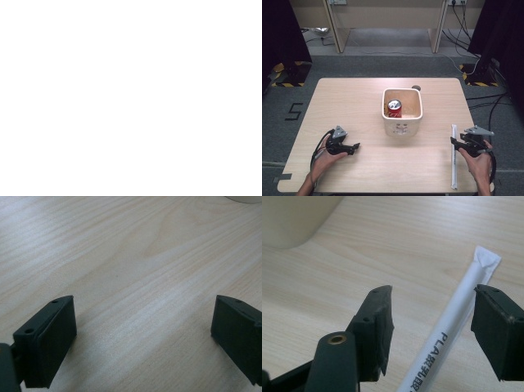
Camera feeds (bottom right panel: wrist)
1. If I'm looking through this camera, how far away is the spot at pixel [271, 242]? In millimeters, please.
approximately 215 mm
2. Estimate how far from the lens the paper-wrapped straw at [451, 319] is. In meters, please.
approximately 0.156 m
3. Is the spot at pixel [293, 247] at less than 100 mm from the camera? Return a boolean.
false
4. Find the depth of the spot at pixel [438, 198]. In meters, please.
approximately 0.233 m
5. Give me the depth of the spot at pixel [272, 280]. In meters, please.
approximately 0.204 m
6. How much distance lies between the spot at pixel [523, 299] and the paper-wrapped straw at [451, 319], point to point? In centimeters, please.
approximately 6.6 cm
